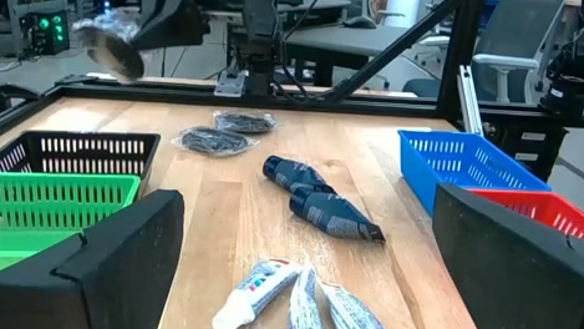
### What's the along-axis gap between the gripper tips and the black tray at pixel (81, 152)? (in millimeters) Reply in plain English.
Looking down the gripper's axis, the fingertips are behind the black tray at pixel (81, 152) by 323 mm.

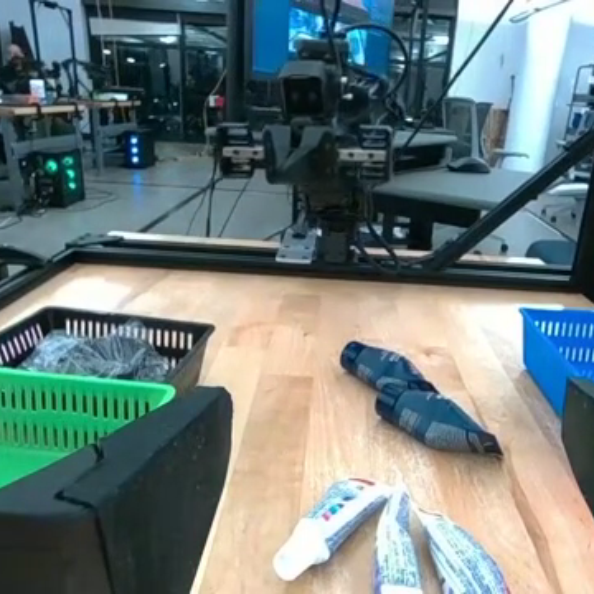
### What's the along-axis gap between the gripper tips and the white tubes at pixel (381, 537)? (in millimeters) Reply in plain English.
Looking down the gripper's axis, the fingertips are behind the white tubes at pixel (381, 537) by 127 mm.

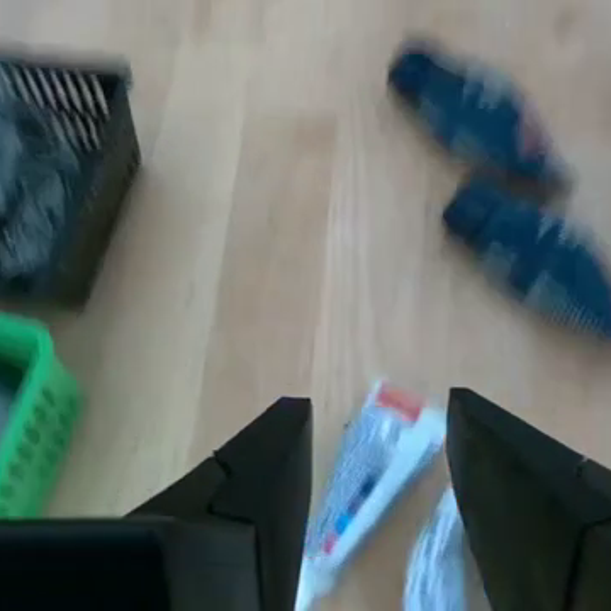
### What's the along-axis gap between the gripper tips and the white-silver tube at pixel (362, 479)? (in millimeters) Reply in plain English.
Looking down the gripper's axis, the fingertips are behind the white-silver tube at pixel (362, 479) by 72 mm.

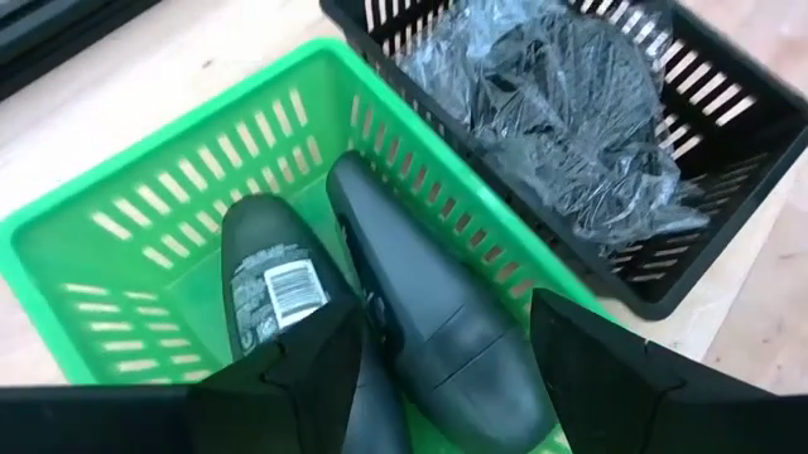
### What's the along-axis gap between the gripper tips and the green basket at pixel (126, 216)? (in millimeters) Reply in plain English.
Looking down the gripper's axis, the fingertips are behind the green basket at pixel (126, 216) by 17 mm.

